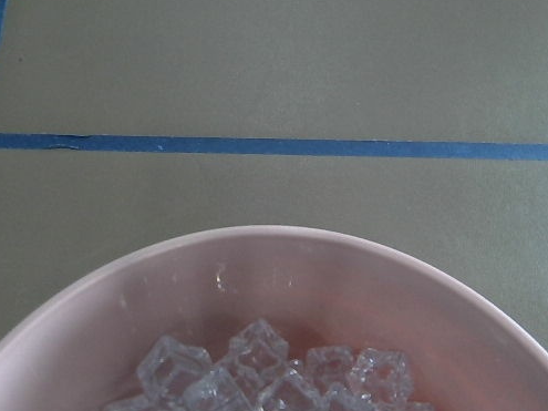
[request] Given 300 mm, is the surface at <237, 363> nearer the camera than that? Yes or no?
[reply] Yes
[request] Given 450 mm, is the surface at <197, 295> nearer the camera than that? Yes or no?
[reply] Yes
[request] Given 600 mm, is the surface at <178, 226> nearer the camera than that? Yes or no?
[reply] Yes
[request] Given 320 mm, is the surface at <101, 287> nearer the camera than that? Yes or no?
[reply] Yes
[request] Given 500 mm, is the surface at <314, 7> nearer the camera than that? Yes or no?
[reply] Yes
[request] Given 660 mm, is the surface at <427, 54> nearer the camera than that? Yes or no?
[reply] Yes
